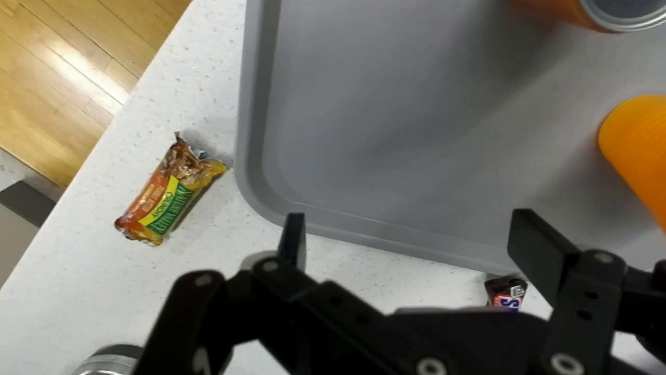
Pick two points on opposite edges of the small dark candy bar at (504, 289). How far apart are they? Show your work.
True size ~ 3.4 cm
Endpoints: (485, 288), (525, 292)
Size in the image = sqrt((525 - 485)**2 + (292 - 288)**2) = 40 px
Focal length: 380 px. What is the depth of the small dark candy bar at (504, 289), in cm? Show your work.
Distance from the camera = focal length * true size / size in the image = 380 * 3.4 / 40 = 32.3 cm
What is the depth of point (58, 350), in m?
0.49
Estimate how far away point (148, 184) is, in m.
0.33
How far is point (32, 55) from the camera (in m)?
1.18
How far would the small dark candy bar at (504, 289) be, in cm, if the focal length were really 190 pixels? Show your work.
Distance from the camera = focal length * true size / size in the image = 190 * 3.4 / 40 = 16.1 cm
